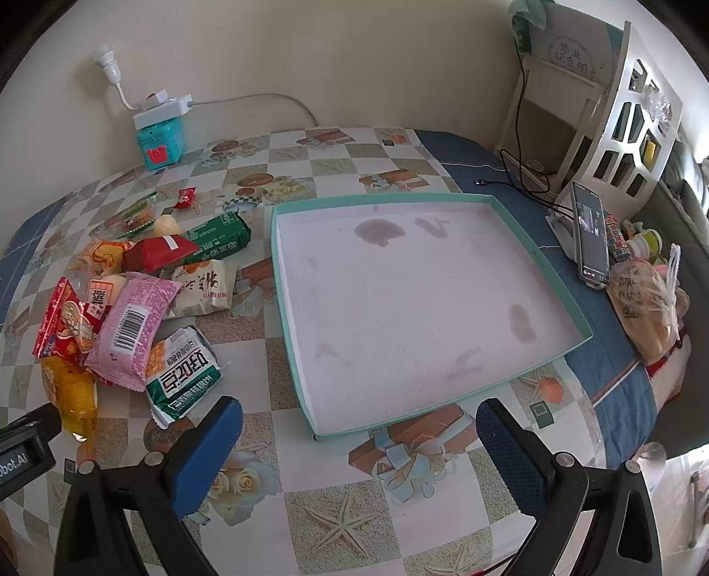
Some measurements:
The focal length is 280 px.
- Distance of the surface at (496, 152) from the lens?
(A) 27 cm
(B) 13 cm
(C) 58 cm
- (C)
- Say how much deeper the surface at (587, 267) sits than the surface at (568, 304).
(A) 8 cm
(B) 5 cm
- (B)
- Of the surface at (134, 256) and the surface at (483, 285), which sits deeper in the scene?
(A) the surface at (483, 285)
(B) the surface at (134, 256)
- (A)
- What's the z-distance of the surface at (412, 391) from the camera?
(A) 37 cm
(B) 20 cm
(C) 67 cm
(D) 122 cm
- (B)
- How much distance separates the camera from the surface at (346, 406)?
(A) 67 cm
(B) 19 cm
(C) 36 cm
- (B)
